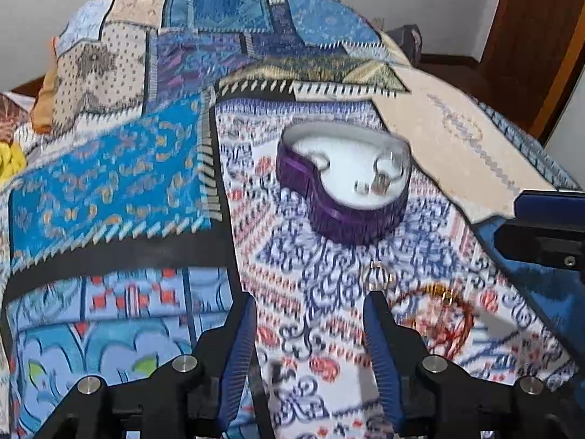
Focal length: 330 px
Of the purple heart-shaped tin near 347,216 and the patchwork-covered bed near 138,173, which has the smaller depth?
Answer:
the purple heart-shaped tin
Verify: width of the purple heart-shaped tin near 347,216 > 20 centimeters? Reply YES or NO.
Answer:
NO
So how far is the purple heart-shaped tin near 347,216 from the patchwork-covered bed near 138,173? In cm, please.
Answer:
about 18.4 centimeters
